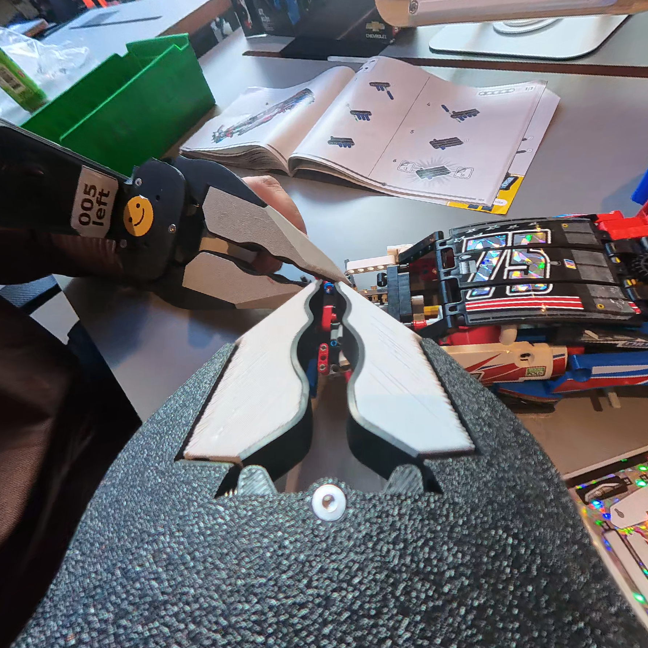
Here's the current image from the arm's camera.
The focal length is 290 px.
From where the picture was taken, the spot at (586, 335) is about 5.8 in away.
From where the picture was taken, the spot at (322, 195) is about 13.9 in away.
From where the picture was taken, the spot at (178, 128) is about 21.1 in away.
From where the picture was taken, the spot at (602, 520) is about 6.3 in away.
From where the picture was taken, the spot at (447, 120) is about 13.5 in away.
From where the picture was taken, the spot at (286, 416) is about 2.8 in away.
